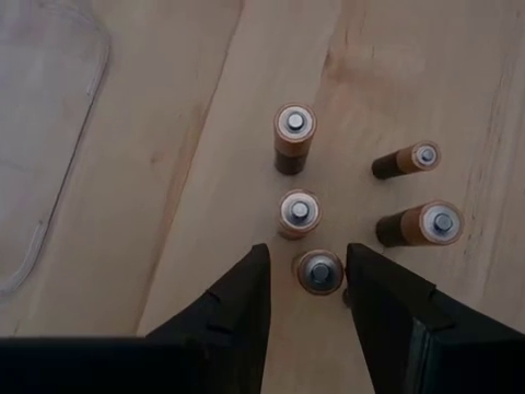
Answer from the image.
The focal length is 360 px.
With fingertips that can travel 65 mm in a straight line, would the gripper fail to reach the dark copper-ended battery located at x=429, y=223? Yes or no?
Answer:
no
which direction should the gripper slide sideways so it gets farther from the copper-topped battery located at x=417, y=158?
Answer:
left
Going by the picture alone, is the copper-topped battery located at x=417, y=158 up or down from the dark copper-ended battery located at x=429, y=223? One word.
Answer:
up
